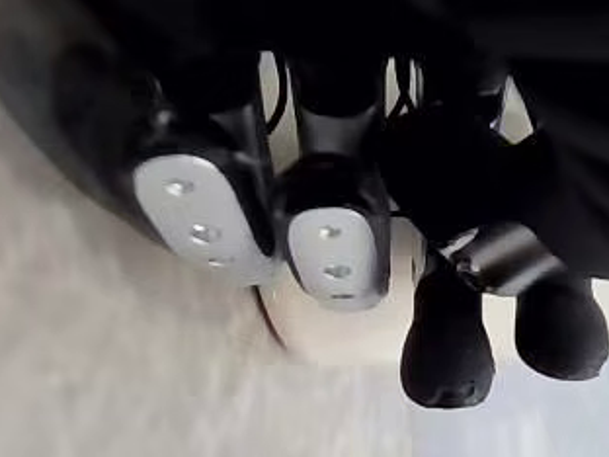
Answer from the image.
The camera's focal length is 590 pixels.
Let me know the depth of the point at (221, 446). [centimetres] 13.0 cm
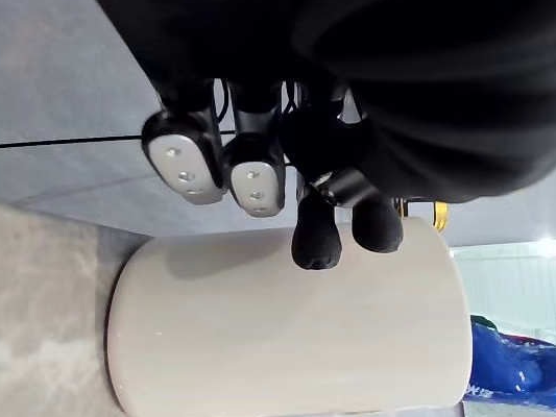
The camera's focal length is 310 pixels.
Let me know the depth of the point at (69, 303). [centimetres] 9.2 cm
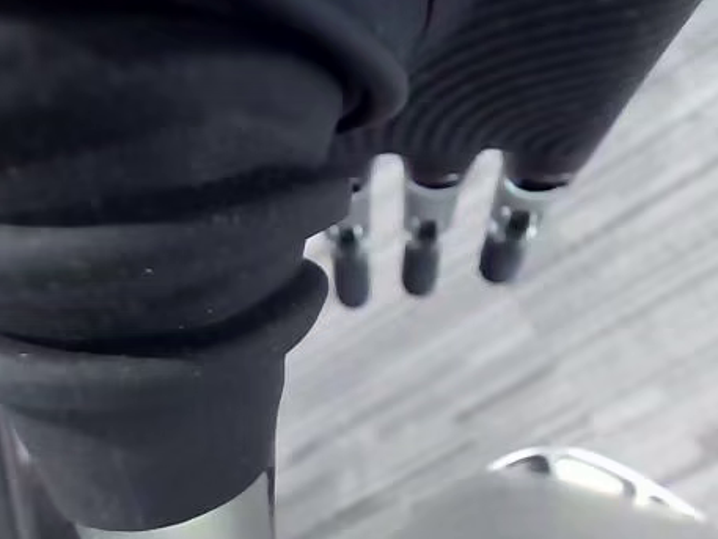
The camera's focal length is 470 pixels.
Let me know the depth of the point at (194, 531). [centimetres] 8.0 cm
